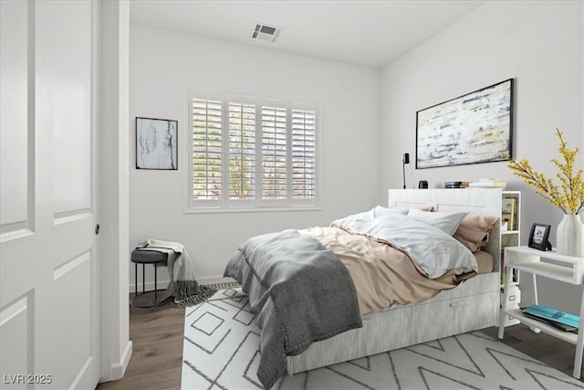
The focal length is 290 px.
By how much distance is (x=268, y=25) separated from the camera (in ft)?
11.2

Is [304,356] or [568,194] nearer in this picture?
[304,356]

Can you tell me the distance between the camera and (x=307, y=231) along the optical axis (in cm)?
311

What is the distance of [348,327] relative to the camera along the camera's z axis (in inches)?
67.7

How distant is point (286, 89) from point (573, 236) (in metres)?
3.45

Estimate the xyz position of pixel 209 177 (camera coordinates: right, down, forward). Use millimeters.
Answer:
(-1080, -227, 3730)

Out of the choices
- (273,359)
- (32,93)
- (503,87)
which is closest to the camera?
(32,93)

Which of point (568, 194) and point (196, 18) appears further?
point (196, 18)

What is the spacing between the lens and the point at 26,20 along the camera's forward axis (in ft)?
3.22

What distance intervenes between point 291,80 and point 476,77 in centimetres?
229

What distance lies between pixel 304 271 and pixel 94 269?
1.22 meters

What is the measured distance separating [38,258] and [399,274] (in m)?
1.97

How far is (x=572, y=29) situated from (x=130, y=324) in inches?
175

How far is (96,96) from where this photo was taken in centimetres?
166

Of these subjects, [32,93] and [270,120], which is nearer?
[32,93]

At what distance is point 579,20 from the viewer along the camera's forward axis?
7.44 feet

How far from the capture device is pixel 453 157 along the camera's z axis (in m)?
3.35

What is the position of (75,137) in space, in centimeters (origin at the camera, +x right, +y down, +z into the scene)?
(-107, -28, 140)

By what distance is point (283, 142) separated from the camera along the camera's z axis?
4.11 m

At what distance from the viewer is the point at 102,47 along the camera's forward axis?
1698 mm

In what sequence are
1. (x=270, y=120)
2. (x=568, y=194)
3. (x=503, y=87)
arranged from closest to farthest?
1. (x=568, y=194)
2. (x=503, y=87)
3. (x=270, y=120)

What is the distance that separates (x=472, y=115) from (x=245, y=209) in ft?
9.60

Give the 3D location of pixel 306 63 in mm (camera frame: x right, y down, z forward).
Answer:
(208, -1935, 4199)
